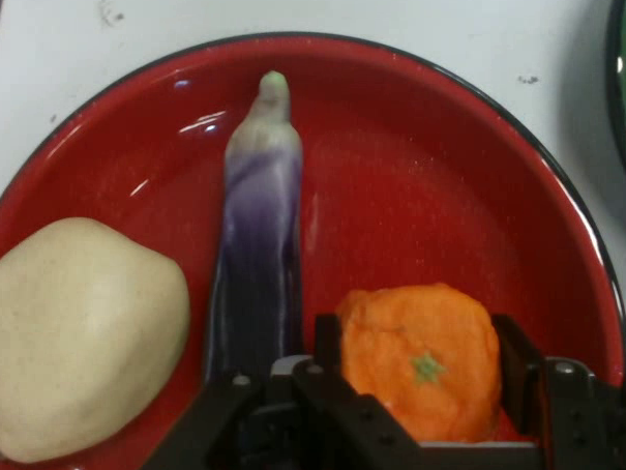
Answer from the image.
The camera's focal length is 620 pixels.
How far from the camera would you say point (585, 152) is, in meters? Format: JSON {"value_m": 0.252}
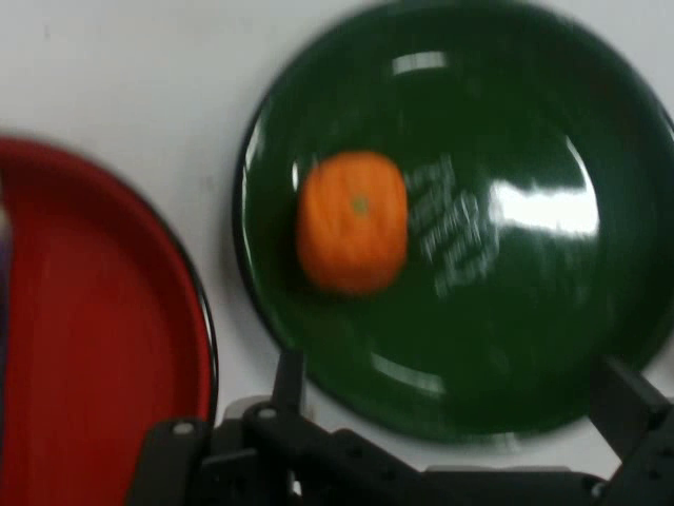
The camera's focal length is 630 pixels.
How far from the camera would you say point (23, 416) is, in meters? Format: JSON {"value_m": 0.314}
